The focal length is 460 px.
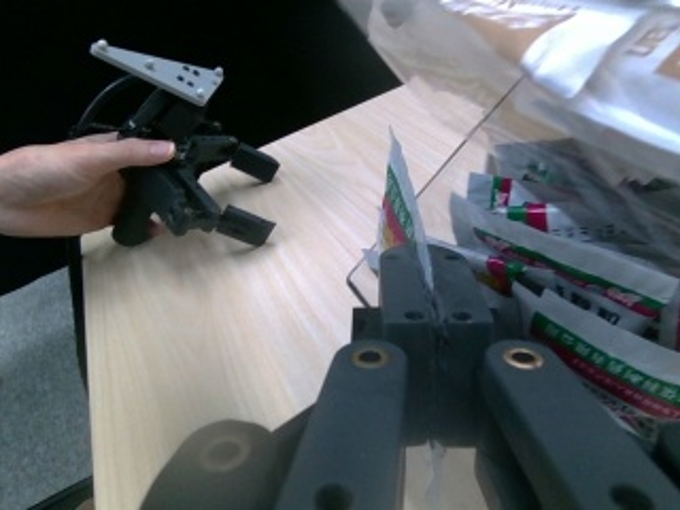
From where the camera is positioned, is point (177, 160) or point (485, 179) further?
point (177, 160)

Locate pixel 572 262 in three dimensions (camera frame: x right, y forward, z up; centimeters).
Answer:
(7.0, 13.3, -0.2)

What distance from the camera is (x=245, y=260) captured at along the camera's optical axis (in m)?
0.367

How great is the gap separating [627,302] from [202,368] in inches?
9.64

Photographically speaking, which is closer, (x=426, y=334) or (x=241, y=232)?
(x=426, y=334)

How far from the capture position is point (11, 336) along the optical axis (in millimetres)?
1565

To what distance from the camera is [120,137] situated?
0.338 m

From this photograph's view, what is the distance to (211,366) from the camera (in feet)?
0.964

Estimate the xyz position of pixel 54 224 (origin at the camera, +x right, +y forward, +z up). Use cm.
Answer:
(-21.4, 36.3, 2.3)

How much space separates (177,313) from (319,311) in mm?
109

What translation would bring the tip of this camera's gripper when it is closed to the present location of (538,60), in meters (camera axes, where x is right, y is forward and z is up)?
(0.021, -0.025, 0.046)

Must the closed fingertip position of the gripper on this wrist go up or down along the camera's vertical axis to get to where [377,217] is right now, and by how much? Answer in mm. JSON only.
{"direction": "up", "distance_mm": 38}

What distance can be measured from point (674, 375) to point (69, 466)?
133.9 centimetres

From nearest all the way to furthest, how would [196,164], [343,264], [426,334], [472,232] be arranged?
[426,334]
[472,232]
[343,264]
[196,164]

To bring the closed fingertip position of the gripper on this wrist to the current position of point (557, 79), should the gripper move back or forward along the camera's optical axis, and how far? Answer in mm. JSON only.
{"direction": "back", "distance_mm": 27}

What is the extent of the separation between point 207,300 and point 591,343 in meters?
0.272

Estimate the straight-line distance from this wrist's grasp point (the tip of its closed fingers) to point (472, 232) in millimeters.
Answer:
54

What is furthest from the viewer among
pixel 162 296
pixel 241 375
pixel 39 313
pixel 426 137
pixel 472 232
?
pixel 39 313

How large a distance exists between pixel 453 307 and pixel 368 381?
26 mm

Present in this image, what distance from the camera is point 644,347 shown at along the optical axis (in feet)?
0.399

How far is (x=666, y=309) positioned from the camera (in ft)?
0.409

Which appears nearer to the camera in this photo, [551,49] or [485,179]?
[551,49]

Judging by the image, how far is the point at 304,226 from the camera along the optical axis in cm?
38.1

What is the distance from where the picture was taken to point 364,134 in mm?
469

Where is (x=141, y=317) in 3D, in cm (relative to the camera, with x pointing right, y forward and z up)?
(-14.4, 34.7, -4.6)

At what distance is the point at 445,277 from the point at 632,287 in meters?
0.067

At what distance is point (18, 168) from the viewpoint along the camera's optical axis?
320mm
